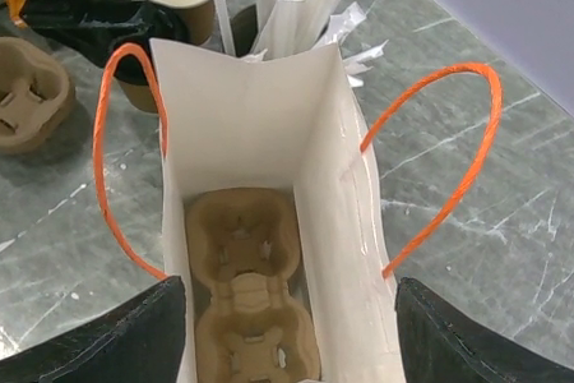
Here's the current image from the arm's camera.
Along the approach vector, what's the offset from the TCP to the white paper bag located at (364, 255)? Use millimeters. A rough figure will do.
97
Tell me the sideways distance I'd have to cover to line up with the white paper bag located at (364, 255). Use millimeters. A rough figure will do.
right by 37
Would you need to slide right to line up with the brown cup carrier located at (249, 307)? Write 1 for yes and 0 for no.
0
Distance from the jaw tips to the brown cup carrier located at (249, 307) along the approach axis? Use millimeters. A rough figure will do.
156
